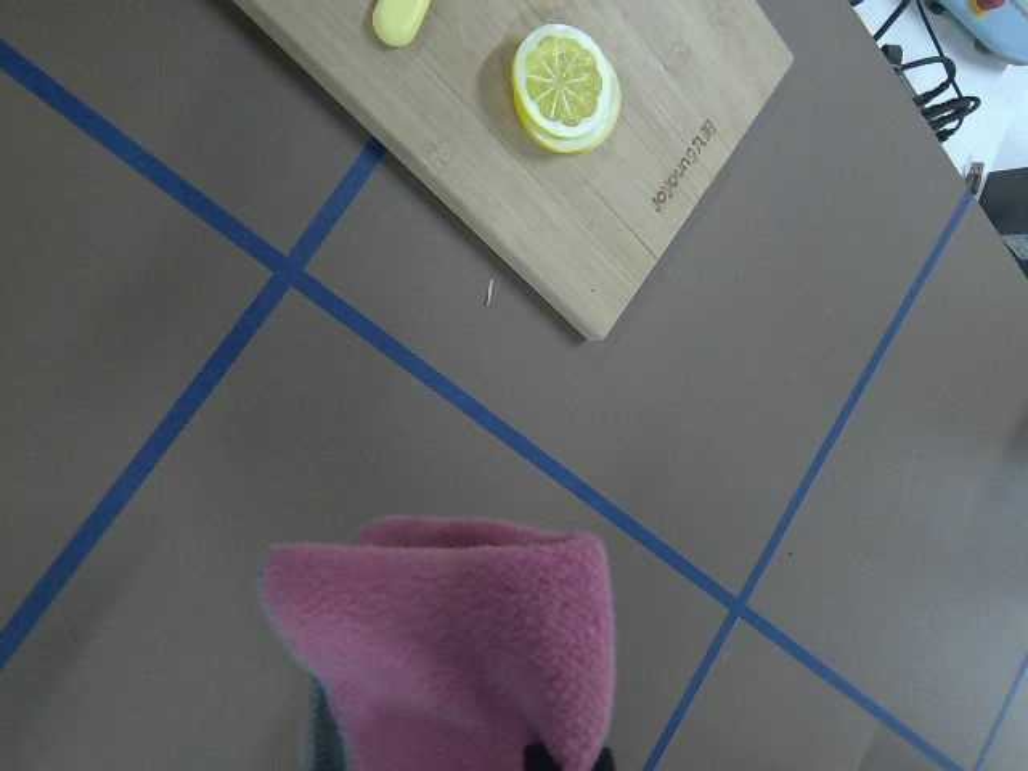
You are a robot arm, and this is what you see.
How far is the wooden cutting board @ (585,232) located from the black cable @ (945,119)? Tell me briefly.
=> 17.5 inches or so.
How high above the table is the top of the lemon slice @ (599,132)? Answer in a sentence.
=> It reaches 1.2 inches.
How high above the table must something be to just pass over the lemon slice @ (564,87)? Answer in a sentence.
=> Its top is 1.3 inches up.
